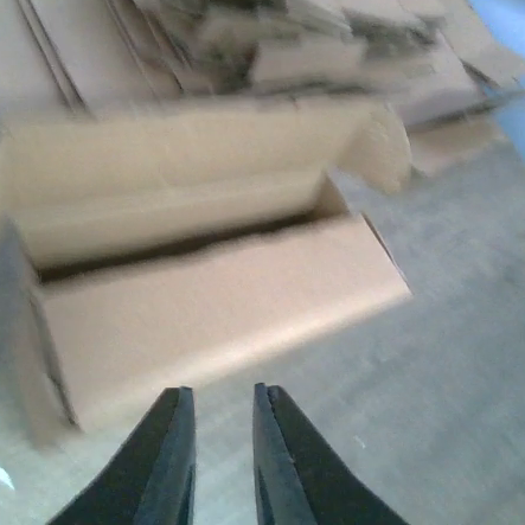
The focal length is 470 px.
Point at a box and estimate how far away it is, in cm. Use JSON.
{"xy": [128, 312], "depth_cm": 17.2}
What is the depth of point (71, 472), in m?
0.224
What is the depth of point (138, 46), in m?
0.325
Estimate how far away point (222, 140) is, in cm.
20.3
